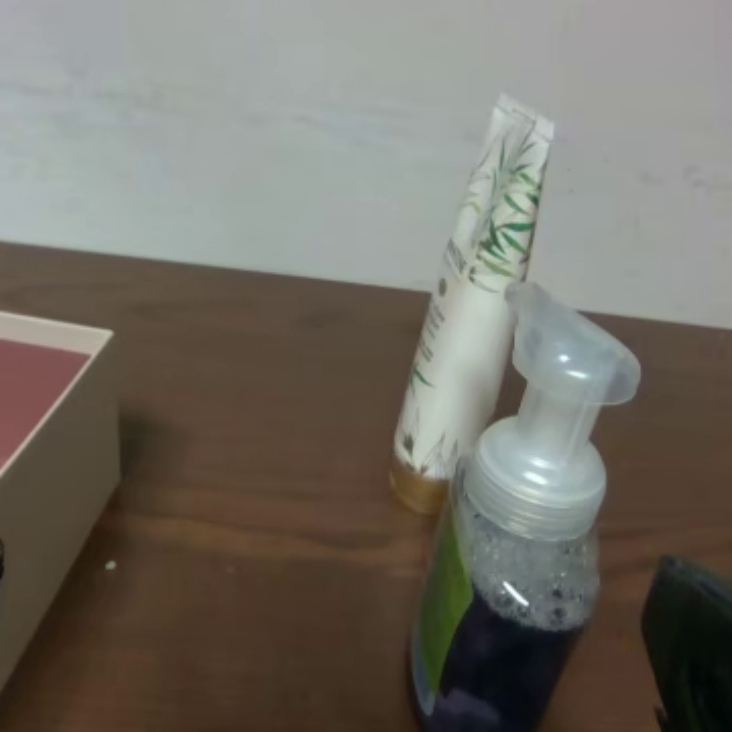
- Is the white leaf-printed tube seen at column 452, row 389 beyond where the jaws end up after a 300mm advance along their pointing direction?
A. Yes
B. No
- B.
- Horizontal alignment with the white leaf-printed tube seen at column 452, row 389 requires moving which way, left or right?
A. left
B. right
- B.
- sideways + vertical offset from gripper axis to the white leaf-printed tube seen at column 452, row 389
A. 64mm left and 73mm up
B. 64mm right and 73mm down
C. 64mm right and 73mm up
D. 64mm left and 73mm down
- B.
